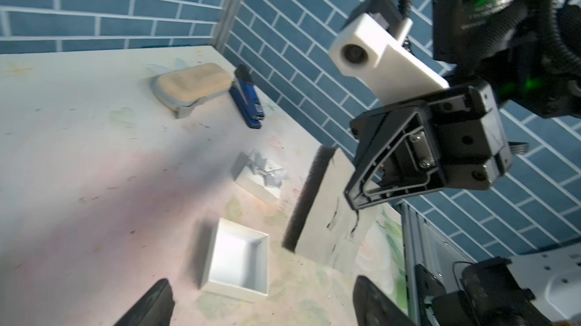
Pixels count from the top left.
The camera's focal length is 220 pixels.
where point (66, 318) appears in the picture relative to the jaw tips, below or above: below
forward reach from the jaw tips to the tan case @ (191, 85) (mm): 349
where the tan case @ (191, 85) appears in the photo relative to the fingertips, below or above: above
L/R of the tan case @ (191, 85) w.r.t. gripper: left
